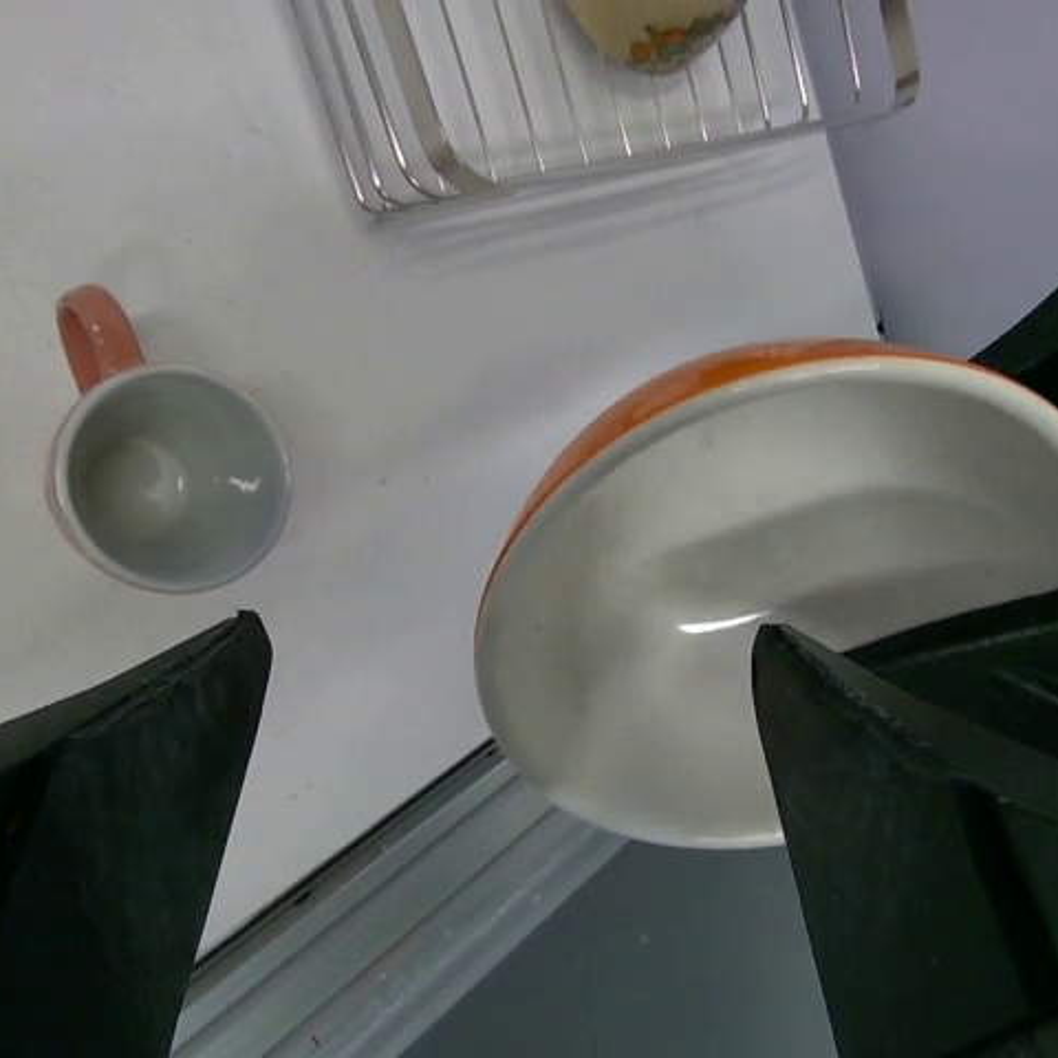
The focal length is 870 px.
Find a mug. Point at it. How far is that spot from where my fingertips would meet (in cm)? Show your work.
Where the fingertips would meet: at (506, 637), depth ≈ 14.9 cm
Mug: at (170, 468), depth ≈ 33.3 cm
Ahead = object depth − fingertip depth = 33.3 − 14.9 = 18.4 cm
Right of the fingertips ≈ -13.8 cm
Down from the fingertips ≈ -4.3 cm
Distance = √(ahead² + right² + down²) = √(18.4² + (-13.8)² + (-4.3)²) = 23.4 cm
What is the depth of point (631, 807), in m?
0.186
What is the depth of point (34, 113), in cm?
30.8
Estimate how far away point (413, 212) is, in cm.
39.8
